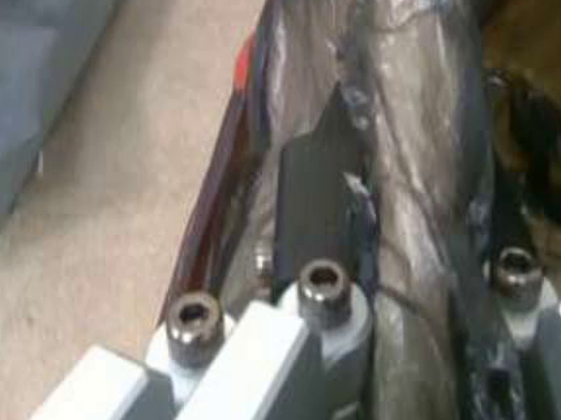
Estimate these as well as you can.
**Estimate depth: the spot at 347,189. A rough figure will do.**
5 inches.

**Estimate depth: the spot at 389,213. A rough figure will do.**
4 inches.

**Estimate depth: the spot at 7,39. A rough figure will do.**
19 inches.

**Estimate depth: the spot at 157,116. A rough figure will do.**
26 inches.

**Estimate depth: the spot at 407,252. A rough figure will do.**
4 inches.

